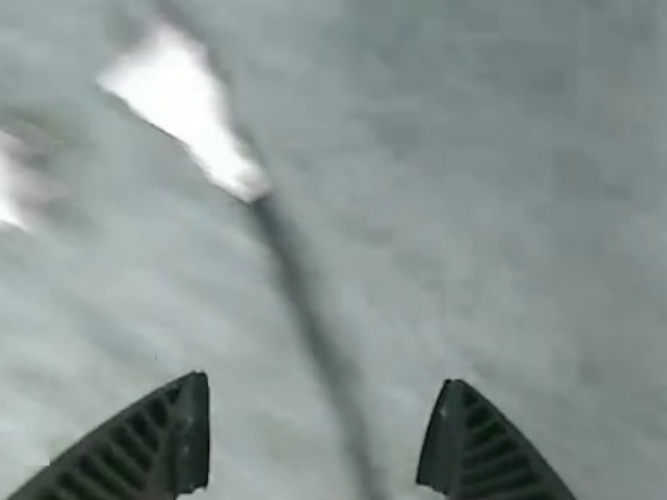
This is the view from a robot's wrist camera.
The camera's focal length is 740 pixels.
The camera is separated from pixel x=42, y=216 by 8.0 inches.
The distance between the lens and pixel x=606, y=485 is 8.6 inches.
The camera sees pixel x=88, y=205 at a depth of 8.0 inches.
Relative to the camera, pixel x=494, y=307 sits at a depth of 8.3 inches.
The distance from the camera to pixel x=497, y=243 comes out to 8.2 inches.
The vector from pixel x=497, y=243 to pixel x=423, y=263 has a length of 0.8 inches.
